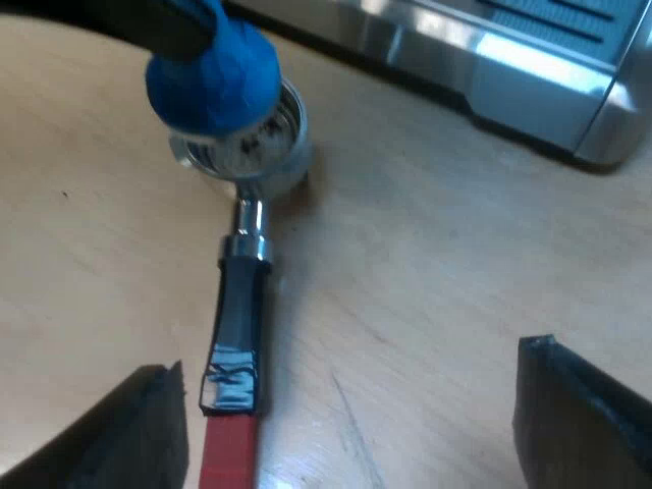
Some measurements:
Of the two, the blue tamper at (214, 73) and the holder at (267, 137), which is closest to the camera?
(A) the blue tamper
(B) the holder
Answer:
A
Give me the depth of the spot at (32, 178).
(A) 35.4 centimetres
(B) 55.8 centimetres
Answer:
A
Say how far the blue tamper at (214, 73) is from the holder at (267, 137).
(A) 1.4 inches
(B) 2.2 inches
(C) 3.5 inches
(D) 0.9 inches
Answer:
C
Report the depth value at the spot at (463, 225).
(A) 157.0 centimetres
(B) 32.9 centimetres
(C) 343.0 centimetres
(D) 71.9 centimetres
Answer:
B
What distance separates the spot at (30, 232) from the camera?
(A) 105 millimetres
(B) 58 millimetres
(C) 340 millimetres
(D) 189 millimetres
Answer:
C
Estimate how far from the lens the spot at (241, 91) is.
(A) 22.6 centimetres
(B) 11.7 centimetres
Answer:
A
